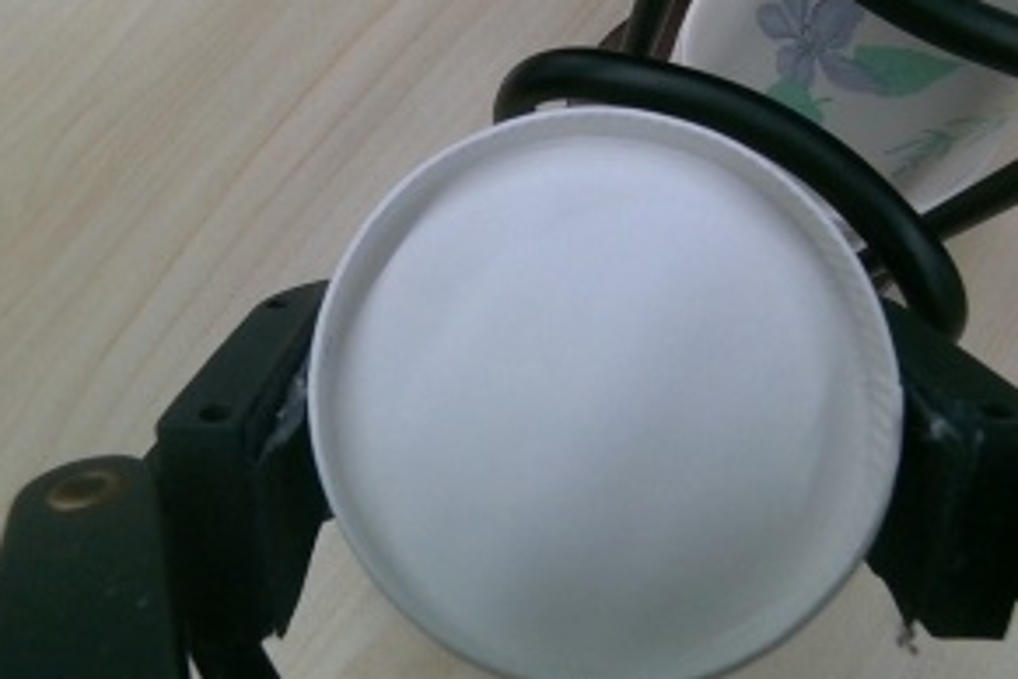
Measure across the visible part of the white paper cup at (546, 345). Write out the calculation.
Actual size ≈ 5.7 cm
Endpoints: (394, 193), (812, 611)
Apparent size = √((812 − 394)² + (611 − 193)²) = 591 px
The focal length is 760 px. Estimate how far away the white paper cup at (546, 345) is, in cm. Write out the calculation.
Distance from the camera = focal length × actual size / apparent size = 760 × 5.7 / 591 = 7.3 cm
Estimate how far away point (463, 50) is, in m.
0.237
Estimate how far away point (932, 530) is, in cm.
7.0
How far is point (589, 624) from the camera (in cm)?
7.0
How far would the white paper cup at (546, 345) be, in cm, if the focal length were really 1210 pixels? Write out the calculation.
Distance from the camera = focal length × actual size / apparent size = 1210 × 5.7 / 591 = 11.7 cm
